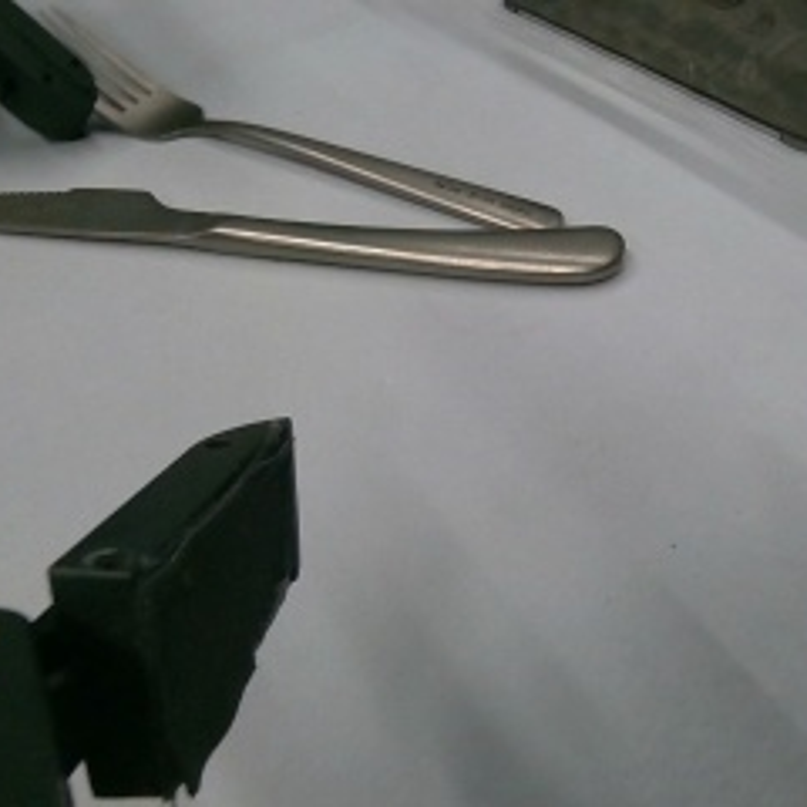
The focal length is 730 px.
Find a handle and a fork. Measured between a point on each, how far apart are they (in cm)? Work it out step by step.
Handle: at (526, 257), depth ~ 18.1 cm
Fork: at (142, 109), depth ~ 24.3 cm
Offset across the image ~ 14.1 cm
Depth offset = 24.3 - 18.1 = 6.2 cm
Total distance = sqrt(offset across the image**2 + depth offset**2) = sqrt(14.1**2 + 6.2**2) = 15.4 cm
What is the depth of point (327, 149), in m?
0.222
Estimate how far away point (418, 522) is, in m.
0.141
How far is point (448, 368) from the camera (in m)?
0.165
